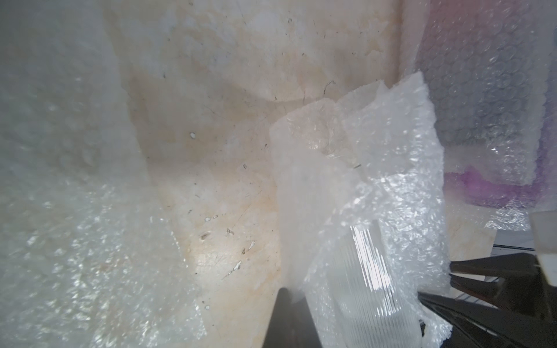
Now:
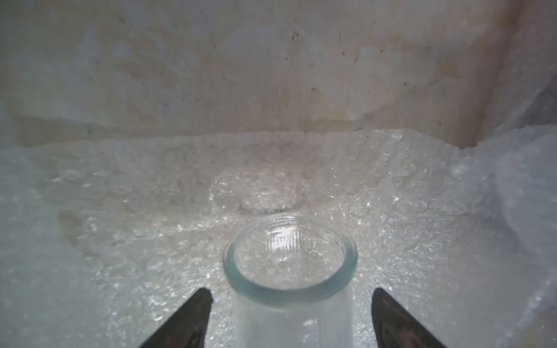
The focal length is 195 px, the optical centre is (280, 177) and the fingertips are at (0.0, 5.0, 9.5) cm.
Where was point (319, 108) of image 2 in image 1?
[307, 66]
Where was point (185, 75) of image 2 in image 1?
[228, 40]
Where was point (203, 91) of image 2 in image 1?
[238, 52]
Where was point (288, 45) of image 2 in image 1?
[286, 25]
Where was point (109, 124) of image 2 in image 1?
[178, 71]
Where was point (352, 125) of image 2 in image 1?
[327, 77]
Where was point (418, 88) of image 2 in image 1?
[360, 56]
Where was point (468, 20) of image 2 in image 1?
[378, 18]
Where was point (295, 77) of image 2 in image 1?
[292, 45]
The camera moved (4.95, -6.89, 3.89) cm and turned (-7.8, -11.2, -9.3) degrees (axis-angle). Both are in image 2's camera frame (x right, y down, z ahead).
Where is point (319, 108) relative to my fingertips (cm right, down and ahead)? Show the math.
In image 1: (307, 66)
Lens distortion: small, but non-square pixels can throw off triangulation
Depth by eye: about 11.0 cm
Right of the camera: about 2.2 cm
Down from the camera: about -3.6 cm
From the fingertips = (right, down, depth) - fingertips = (2.2, -3.6, 11.0) - (0.0, 5.0, 9.5) = (2.2, -8.6, 1.5) cm
Between the fingers? no
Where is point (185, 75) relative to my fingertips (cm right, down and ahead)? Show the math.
In image 1: (228, 40)
Lens distortion: small
Without the rotation = (228, 40) rotated by (7.8, 11.2, 9.3) degrees = (290, -5)
Disparity in x = 290 - 185 = 105 px
Pixels from centre = 290 - 280 = 10 px
Depth = (focal length * move right - pixels from centre * move ahead) / disparity = (195 * 4.95 - 10 * 3.89) / 105 = (965.25 - 38.9) / 105 = 926.35 / 105 = 8.8 cm
Right of the camera: about -4.3 cm
Down from the camera: about -4.3 cm
From the fingertips = (right, down, depth) - fingertips = (-4.3, -4.3, 8.8) - (0.0, 5.0, 9.5) = (-4.3, -9.3, -0.7) cm
Between the fingers? no
